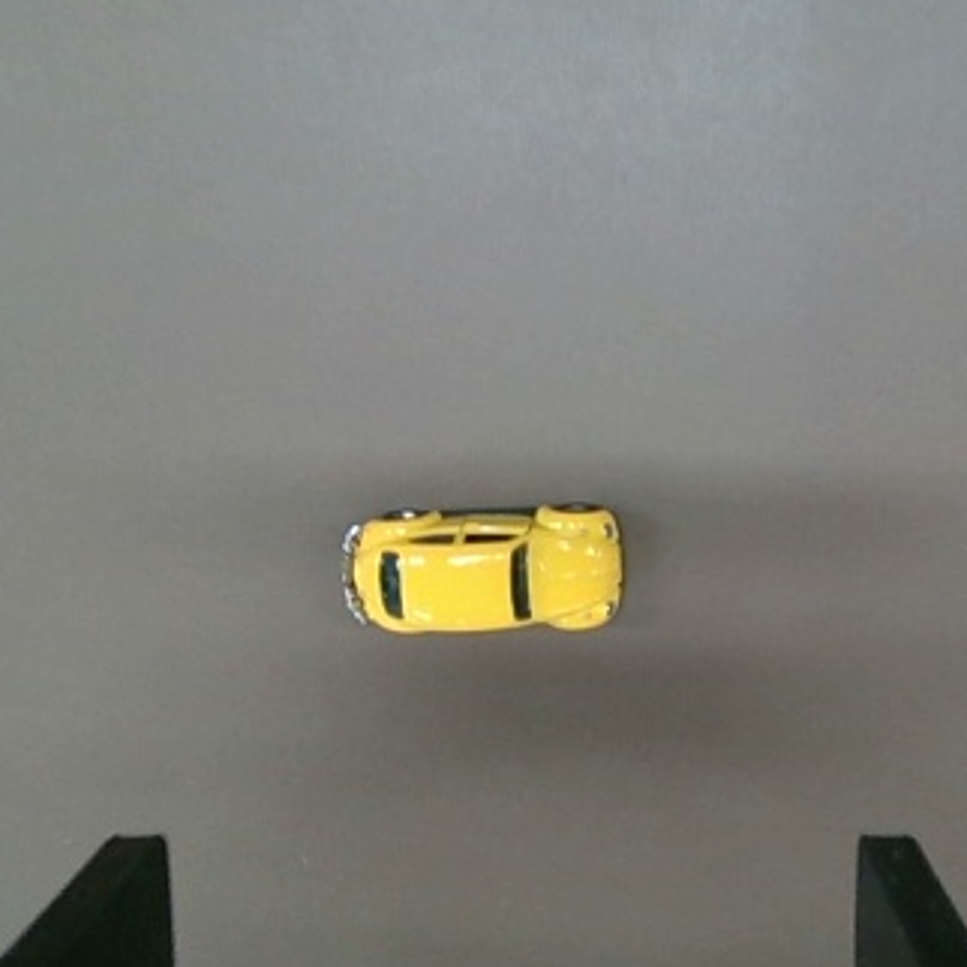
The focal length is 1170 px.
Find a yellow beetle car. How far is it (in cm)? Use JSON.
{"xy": [475, 569], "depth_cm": 43.6}
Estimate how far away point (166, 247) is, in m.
0.45
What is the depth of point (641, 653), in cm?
47.5
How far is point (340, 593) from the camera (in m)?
0.47
